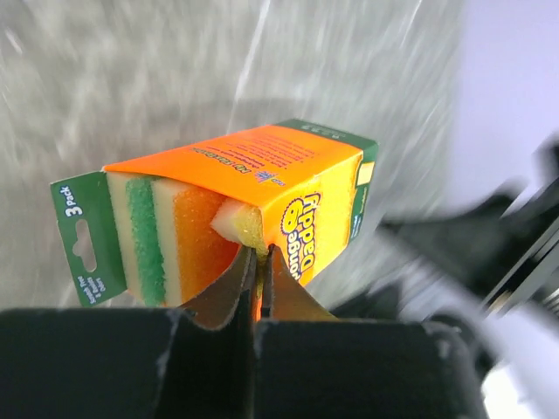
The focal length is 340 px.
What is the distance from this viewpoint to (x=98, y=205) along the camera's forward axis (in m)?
0.154

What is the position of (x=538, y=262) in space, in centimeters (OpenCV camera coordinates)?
(17.0, 3.3, 22.1)

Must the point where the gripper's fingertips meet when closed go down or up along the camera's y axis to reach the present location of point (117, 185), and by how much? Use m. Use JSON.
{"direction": "up", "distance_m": 0.029}

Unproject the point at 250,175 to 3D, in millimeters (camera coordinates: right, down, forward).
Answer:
(-13, -16, 154)

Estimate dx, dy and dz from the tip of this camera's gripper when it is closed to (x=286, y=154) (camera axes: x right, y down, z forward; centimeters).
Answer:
(1.0, -4.8, 3.2)

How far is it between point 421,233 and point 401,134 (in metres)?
0.259

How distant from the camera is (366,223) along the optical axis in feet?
1.442

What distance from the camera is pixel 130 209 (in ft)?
0.498

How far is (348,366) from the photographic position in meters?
0.030

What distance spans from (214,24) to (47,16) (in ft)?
0.355

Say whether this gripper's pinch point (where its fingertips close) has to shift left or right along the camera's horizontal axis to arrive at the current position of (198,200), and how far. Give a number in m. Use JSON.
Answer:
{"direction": "left", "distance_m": 0.027}

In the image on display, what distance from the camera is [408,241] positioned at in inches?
9.79

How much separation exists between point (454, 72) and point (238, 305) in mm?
621

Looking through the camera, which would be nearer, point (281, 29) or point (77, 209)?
point (77, 209)

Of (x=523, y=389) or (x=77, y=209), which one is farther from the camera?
(x=523, y=389)

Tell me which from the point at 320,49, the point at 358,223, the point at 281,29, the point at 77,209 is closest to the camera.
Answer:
the point at 77,209

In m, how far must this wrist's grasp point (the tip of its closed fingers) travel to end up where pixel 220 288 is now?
0.057

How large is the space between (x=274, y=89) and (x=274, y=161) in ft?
0.501

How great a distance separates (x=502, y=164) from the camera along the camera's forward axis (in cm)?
55.6

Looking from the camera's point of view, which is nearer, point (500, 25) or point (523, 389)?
point (500, 25)

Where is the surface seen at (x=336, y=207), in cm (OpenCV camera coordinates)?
(3.2, -0.3, 18.9)

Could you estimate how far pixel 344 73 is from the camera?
364 mm

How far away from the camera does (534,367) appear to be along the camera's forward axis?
58.8cm

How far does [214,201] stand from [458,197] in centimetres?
58.2

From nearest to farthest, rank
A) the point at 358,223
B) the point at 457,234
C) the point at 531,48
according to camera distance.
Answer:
the point at 358,223 < the point at 457,234 < the point at 531,48

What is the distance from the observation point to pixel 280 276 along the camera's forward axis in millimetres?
104

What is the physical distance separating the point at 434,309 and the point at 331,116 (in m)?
0.486
